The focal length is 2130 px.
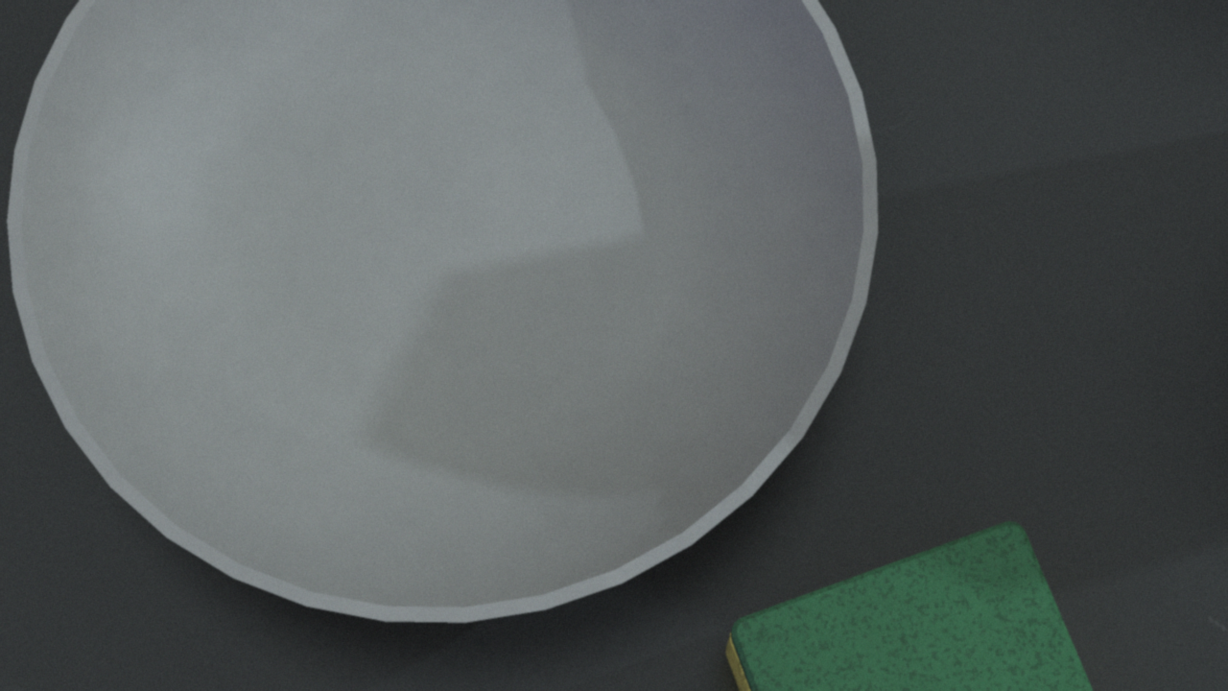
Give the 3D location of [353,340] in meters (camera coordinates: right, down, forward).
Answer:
(-0.058, -0.001, 0.474)

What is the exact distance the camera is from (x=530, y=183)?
0.485 meters

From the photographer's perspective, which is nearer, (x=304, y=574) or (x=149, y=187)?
(x=304, y=574)

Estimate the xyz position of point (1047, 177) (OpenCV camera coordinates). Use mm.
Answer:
(99, -39, 489)

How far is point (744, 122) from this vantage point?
0.477 m

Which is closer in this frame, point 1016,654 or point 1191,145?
point 1016,654

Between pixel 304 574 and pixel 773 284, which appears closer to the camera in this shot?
pixel 304 574

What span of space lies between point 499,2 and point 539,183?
44 mm

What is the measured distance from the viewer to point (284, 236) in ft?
1.580

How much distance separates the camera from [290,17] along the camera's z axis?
0.488 m

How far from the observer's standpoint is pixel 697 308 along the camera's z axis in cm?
47.2

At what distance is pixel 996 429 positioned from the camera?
472 millimetres

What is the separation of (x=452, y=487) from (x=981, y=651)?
0.118 meters

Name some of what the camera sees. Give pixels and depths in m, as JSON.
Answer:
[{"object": "bowl", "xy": [441, 279], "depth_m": 0.479}]

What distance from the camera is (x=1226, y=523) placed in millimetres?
466

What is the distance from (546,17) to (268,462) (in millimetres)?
121

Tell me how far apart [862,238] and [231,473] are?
14.2 centimetres

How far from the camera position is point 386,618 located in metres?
0.421
